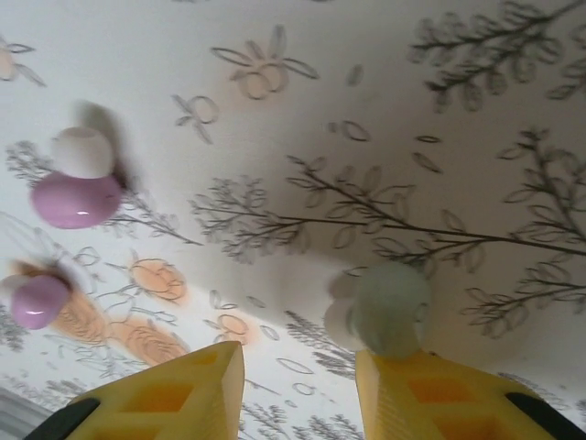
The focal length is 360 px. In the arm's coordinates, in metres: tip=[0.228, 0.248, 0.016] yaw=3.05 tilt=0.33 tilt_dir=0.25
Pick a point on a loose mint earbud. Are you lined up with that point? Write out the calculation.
Loose mint earbud: at (389, 307)
Spot straight below the gripper: (308, 334)
Gap right in the picture ≈ 0.020 m
Gap up in the picture ≈ 0.024 m
Picture right, in the arm's axes = (cos(yaw), sin(yaw)) = (cos(3.05), sin(3.05)) = (-0.996, 0.091)
Picture up, in the arm's axes = (-sin(yaw), cos(yaw)) = (-0.091, -0.996)
Move = gap right * picture right + gap up * picture up = 0.020 * (-0.996, 0.091) + 0.024 * (-0.091, -0.996) = (-0.022, -0.022) m
Goal = tip + move = (0.228, 0.248) + (-0.022, -0.022) = (0.206, 0.226) m
Length of the move = sqrt((-0.022)^2 + (-0.022)^2) = 0.031 m
Lined up (within 0.02 m)? 0.031 >= 0.02, so no
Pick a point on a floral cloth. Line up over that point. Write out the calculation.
Floral cloth: at (366, 110)
Spot straight below the gripper: (308, 334)
Gap right in the picture ≈ 0.011 m
Gap up in the picture ≈ 0.062 m
Picture right, in the arm's axes = (cos(yaw), sin(yaw)) = (cos(3.05), sin(3.05)) = (-0.996, 0.091)
Picture up, in the arm's axes = (-sin(yaw), cos(yaw)) = (-0.091, -0.996)
Move = gap right * picture right + gap up * picture up = 0.011 * (-0.996, 0.091) + 0.062 * (-0.091, -0.996) = (-0.017, -0.061) m
Goal = tip + move = (0.228, 0.248) + (-0.017, -0.061) = (0.211, 0.187) m
Length of the move = sqrt((-0.017)^2 + (-0.061)^2) = 0.063 m
Lined up before moving (within 0.02 m)? 0.063 >= 0.02, so no
